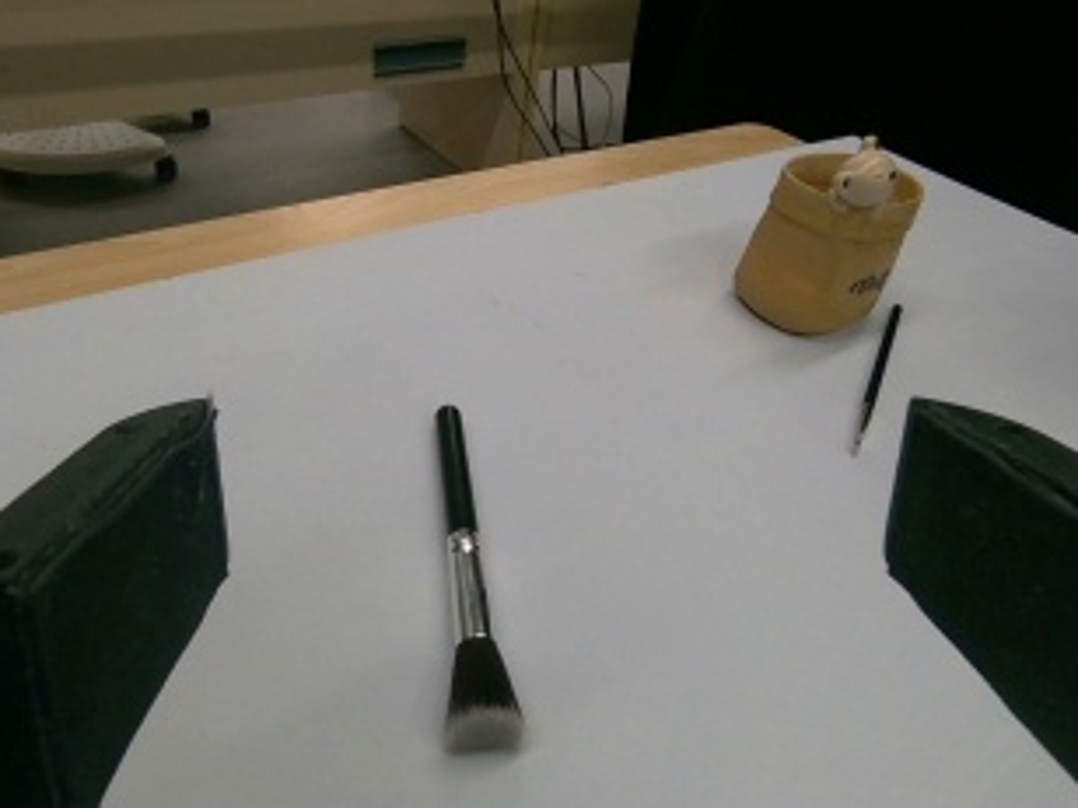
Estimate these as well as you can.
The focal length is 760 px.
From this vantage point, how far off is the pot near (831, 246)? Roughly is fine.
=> 385 millimetres
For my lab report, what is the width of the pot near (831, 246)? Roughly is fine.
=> 71 millimetres
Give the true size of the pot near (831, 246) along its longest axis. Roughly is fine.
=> 104 millimetres
